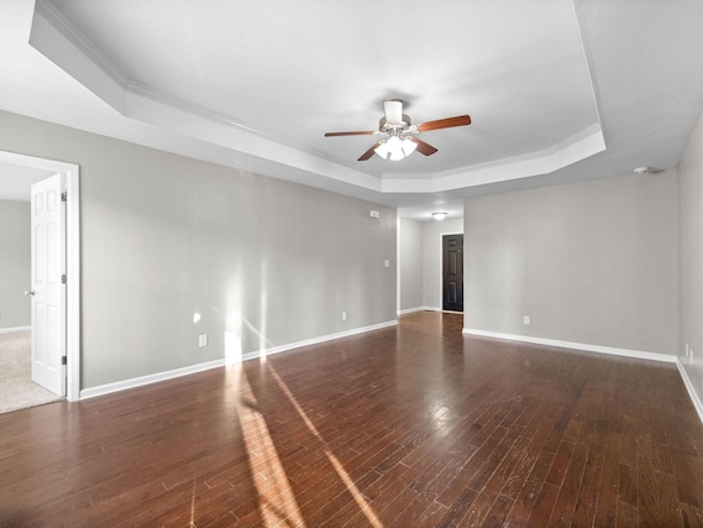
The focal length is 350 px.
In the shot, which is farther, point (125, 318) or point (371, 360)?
point (371, 360)

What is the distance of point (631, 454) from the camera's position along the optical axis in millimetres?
2420

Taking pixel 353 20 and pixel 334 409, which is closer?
pixel 353 20

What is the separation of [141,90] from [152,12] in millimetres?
1087

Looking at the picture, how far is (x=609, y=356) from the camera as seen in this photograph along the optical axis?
16.1 feet

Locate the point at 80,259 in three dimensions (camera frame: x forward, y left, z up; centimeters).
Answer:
(320, 252, 5)

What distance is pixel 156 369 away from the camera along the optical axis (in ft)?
12.1

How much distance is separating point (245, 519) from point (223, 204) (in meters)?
3.46

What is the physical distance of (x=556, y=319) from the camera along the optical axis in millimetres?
5543

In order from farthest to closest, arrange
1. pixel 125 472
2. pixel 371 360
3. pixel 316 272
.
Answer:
pixel 316 272
pixel 371 360
pixel 125 472

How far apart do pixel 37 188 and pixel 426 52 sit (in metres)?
3.96

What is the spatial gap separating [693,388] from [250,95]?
192 inches

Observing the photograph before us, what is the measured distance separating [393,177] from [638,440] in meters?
4.49

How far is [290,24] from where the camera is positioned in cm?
221

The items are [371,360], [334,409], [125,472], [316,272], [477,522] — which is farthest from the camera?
[316,272]

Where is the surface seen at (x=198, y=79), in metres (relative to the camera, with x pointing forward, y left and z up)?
(2.84, 1.25, 1.50)

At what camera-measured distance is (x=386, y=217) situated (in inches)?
281

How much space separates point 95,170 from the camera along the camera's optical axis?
328 cm

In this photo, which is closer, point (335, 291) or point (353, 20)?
point (353, 20)

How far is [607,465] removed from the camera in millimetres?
2282

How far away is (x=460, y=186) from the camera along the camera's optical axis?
18.6 feet

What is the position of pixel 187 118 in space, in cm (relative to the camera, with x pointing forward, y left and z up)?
(336, 159, 141)

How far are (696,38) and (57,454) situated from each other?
4606 mm
